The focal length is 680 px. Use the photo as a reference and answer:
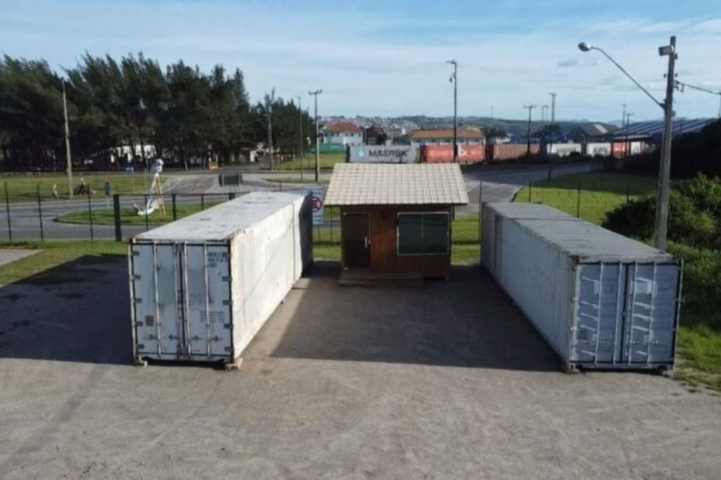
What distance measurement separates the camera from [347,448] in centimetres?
985

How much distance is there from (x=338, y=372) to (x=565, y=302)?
4.66 meters

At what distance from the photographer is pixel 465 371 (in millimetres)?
13172

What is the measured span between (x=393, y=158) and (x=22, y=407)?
194ft

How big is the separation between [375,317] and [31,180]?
233 ft

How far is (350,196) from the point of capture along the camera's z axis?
21078 millimetres

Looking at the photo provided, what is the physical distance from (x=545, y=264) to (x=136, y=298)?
8.61 metres

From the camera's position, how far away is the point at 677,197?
1061 inches

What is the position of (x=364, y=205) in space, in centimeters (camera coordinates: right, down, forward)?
(12, -104, 2069)

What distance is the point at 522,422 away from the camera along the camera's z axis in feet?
35.3

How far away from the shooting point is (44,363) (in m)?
13.7

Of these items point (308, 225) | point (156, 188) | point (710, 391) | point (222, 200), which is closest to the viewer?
point (710, 391)

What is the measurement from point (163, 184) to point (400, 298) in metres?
56.9

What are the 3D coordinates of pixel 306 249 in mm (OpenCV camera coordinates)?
(-1841, 325, 23234)

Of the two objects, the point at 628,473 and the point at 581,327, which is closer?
the point at 628,473

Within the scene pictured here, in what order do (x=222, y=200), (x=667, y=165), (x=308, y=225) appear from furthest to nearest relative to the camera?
(x=222, y=200) > (x=308, y=225) > (x=667, y=165)

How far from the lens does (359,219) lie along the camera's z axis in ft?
69.4

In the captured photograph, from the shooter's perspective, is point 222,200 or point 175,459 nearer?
point 175,459

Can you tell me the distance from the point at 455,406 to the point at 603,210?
3285 centimetres

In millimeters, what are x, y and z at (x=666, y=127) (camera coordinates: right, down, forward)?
(8374, -3074, 18609)

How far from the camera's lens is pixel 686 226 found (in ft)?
84.2

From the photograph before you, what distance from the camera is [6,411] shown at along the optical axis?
1123cm
